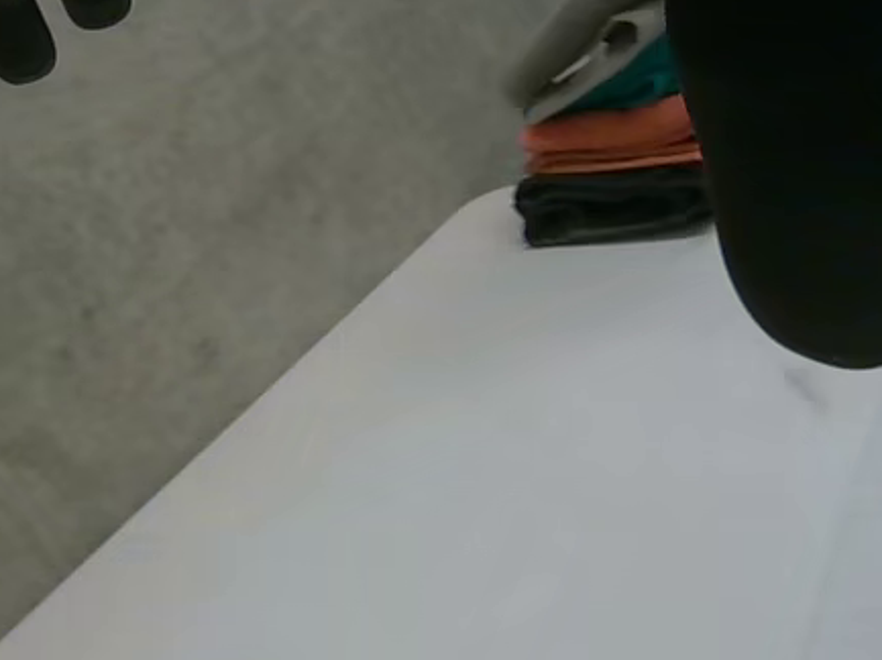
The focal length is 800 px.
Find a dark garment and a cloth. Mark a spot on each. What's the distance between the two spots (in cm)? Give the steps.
Dark garment: pixel (624, 206), depth: about 65.6 cm
Cloth: pixel (650, 135), depth: about 64.0 cm
Difference across the image: about 5.9 cm
Depth difference = 65.6 - 64.0 = 1.6 cm
Distance = sqrt(difference across the image^2 + depth difference^2) = sqrt(5.9^2 + 1.6^2) = 6.1 cm
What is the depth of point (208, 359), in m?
0.77
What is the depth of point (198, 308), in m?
0.77
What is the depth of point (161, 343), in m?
0.74
